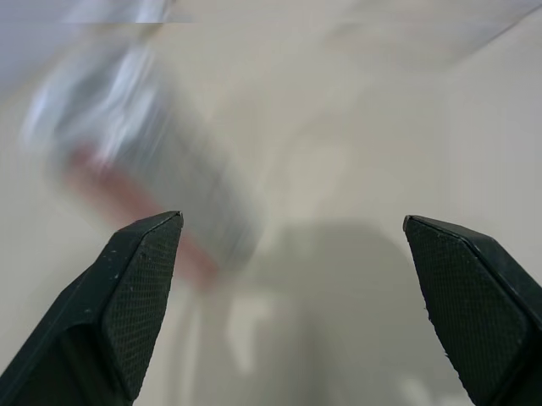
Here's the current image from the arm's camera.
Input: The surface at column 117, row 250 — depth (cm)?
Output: It's 7.1 centimetres away.
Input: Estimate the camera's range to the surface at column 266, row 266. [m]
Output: I'd say 0.153 metres.
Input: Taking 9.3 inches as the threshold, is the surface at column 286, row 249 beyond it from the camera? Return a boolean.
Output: False
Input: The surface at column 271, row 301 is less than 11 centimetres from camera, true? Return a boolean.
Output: False
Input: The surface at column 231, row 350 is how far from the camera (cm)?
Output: It's 13.3 centimetres away.
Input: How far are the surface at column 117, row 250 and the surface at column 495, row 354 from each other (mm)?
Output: Best guess: 79 millimetres.
